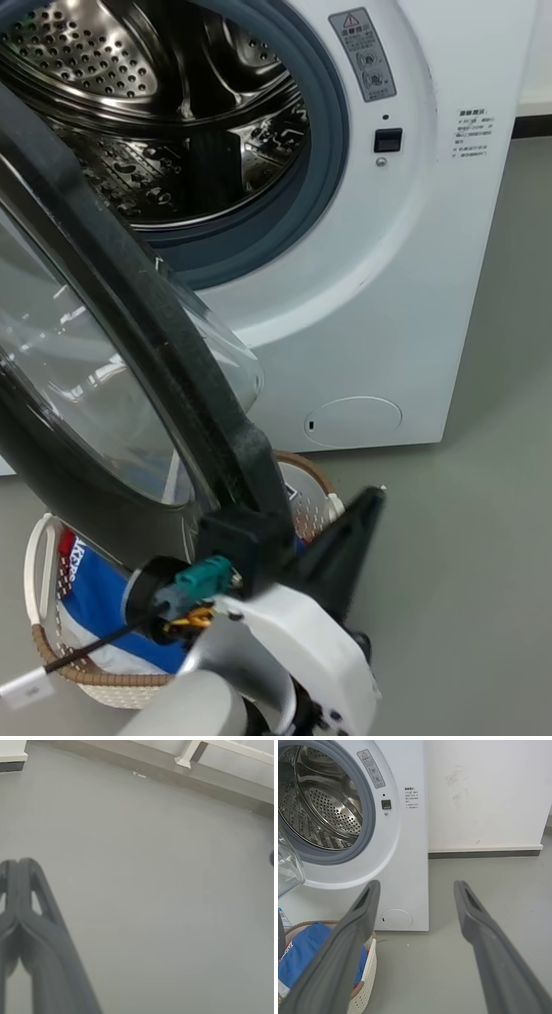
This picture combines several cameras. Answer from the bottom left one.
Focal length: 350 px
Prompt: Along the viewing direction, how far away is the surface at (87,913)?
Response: 35.0in

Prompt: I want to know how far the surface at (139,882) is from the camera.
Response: 42.4in

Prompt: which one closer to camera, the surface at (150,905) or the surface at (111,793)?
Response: The surface at (150,905)

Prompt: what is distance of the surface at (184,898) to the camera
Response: 44.1in

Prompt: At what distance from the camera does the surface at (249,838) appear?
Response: 64.2in

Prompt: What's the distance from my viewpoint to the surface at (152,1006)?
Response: 30.6in

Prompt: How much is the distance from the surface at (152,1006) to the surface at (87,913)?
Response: 9.9in

